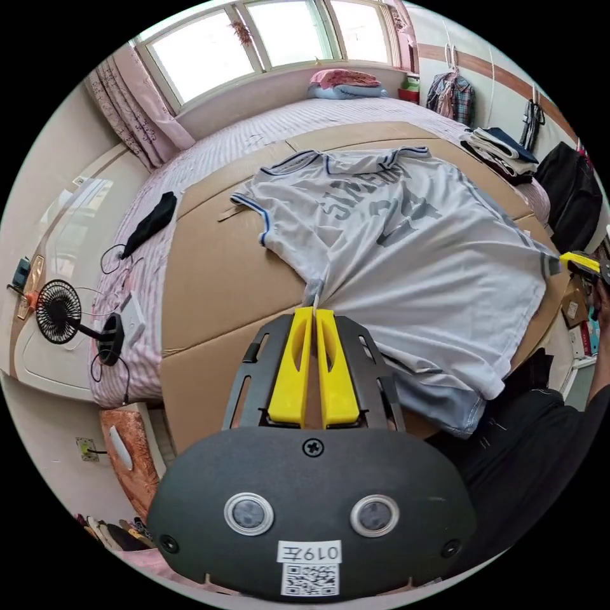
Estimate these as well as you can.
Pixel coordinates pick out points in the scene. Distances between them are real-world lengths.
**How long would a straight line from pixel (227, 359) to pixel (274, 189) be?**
About 0.378 m.

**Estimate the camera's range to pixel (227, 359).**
About 0.258 m.

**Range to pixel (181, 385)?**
About 0.258 m.

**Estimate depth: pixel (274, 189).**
About 0.362 m.

